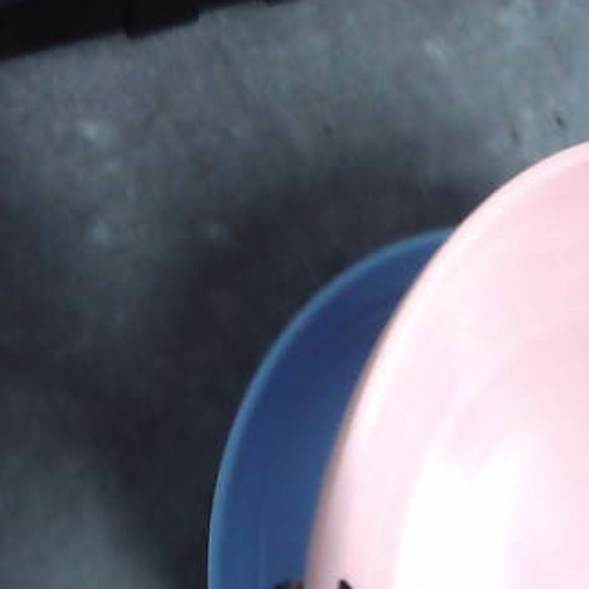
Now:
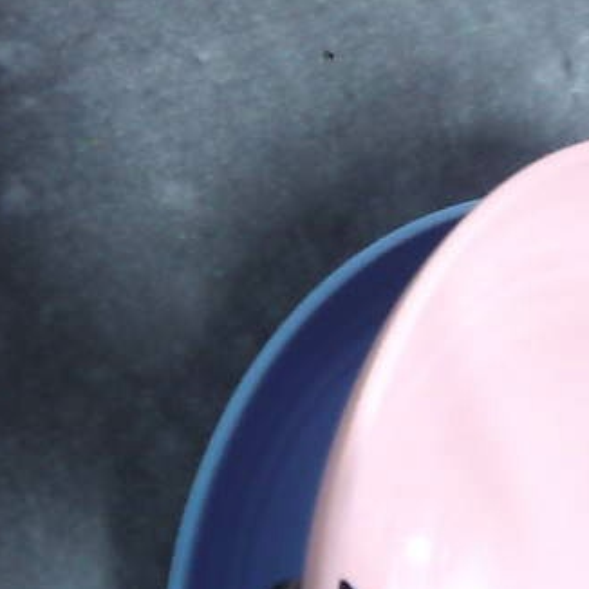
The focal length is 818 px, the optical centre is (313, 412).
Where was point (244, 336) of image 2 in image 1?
[265, 337]
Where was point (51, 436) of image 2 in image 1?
[123, 406]
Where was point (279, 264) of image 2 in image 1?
[291, 284]
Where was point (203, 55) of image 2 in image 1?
[234, 132]
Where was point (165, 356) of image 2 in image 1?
[206, 351]
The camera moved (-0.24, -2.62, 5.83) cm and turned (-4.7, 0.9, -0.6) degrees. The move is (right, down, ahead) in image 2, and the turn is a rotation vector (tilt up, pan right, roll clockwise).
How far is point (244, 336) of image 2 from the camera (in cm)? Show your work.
Same point in image 1: (265, 337)
Lens distortion: small
Corrected for the turn = (265, 337) rotated by (4.7, -0.9, 0.6) degrees = (253, 268)
Parallax in y = 268 − 336 = -68 px
Pixels from centre = 268 − 412 = -144 px
Depth = (focal length × move down − pixels from centre × move ahead) / parallax = (818 × (-2.62) − (-144) × 5.83) / (-68) = (-2143.16 − (-839.52)) / (-68) = -1303.64 / (-68) = 19.2 cm
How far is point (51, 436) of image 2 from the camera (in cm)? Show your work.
Same point in image 1: (123, 406)
Lens distortion: small
Corrected for the turn = (123, 406) rotated by (4.7, -0.9, 0.6) degrees = (109, 336)
Parallax in y = 336 − 436 = -100 px
Pixels from centre = 336 − 412 = -76 px
Depth = (focal length × move down − pixels from centre × move ahead) / parallax = (818 × (-2.62) − (-76) × 5.83) / (-100) = (-2143.16 − (-443.08)) / (-100) = -1700.08 / (-100) = 17.0 cm
